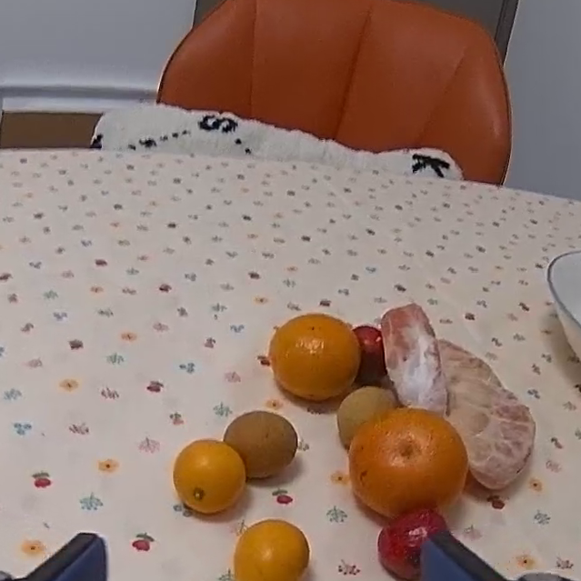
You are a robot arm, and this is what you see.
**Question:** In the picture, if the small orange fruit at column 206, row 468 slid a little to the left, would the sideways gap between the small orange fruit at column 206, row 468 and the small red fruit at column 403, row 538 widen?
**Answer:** yes

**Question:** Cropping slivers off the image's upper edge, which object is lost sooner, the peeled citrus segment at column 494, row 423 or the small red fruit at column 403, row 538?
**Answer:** the peeled citrus segment

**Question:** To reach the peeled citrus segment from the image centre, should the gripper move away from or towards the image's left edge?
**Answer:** away from

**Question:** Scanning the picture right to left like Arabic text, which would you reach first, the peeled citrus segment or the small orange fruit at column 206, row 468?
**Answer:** the peeled citrus segment

